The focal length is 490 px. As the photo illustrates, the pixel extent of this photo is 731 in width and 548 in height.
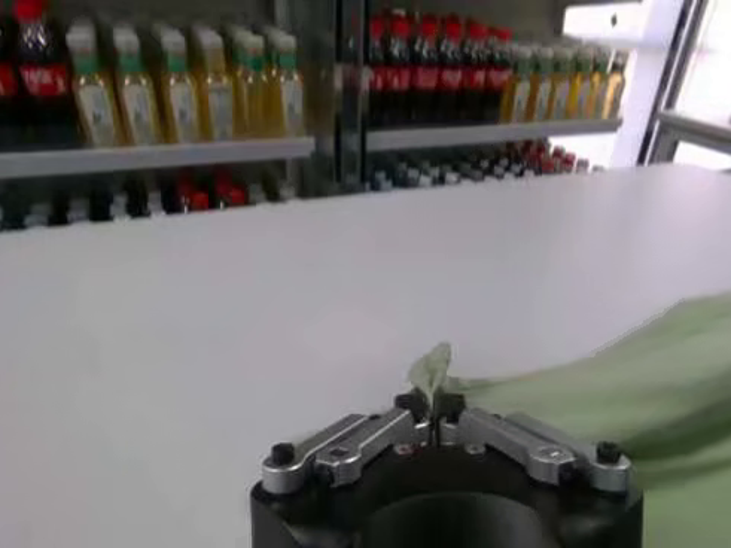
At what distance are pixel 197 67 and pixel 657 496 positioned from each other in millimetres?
1015

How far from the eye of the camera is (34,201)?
43.05 inches

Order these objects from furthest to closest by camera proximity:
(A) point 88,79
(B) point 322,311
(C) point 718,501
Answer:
1. (A) point 88,79
2. (B) point 322,311
3. (C) point 718,501

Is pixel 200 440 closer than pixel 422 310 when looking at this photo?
Yes

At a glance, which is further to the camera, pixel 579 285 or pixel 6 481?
pixel 579 285

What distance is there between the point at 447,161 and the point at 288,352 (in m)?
1.244

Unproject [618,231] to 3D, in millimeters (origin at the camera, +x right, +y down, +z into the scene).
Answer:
(300, -50, 562)

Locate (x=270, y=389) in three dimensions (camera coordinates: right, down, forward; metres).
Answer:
(-0.061, 0.074, 0.319)

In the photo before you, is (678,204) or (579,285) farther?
(678,204)

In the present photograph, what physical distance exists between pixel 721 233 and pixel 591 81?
0.938 meters

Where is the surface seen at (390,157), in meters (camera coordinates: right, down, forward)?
(0.074, -0.331, 1.399)

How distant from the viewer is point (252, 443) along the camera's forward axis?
28.1 centimetres

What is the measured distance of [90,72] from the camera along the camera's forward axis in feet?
2.947

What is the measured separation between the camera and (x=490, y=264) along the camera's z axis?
1.566ft

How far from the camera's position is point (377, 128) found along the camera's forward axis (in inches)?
45.77

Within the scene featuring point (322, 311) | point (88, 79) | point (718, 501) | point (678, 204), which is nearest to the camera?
point (718, 501)

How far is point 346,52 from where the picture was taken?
3.129 feet

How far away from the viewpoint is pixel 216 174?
3.886ft

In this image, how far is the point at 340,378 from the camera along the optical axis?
1.080ft

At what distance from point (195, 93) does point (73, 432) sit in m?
0.840

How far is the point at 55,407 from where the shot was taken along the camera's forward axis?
300 millimetres

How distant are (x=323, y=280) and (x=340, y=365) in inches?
4.43

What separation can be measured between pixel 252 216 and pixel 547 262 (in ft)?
1.028
